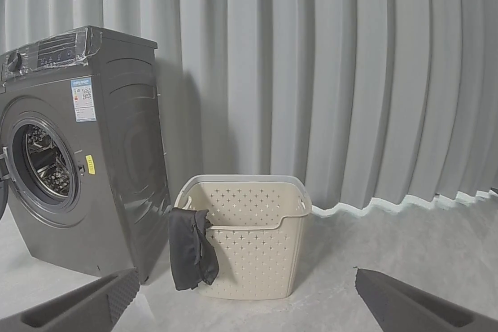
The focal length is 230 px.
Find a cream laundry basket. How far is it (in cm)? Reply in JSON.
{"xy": [258, 216], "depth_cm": 85.8}
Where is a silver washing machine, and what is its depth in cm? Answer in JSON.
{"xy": [69, 141], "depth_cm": 57.1}
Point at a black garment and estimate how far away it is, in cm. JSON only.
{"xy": [192, 254], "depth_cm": 58.7}
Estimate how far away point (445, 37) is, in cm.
84.7
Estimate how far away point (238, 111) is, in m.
1.093
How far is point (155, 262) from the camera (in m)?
0.853
